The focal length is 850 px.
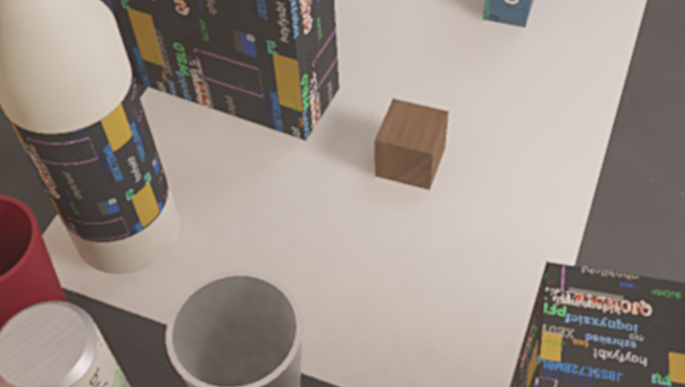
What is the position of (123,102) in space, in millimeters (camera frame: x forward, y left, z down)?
(484, 126, -52)

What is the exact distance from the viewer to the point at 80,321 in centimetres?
41.6

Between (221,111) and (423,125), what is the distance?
0.170 meters

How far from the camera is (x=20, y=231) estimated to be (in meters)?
0.518

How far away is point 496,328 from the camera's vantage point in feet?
1.814

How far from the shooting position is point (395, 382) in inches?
20.97

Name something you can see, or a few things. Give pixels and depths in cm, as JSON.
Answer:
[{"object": "cup", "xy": [240, 351], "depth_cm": 50.9}]

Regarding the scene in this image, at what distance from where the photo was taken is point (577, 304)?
336 mm

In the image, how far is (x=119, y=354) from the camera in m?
0.552

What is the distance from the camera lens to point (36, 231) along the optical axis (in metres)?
0.482

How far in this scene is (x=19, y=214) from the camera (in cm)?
50.2

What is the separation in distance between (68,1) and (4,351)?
17.8 cm

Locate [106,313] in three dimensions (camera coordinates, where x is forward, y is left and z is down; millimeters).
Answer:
(571, 160, 81)
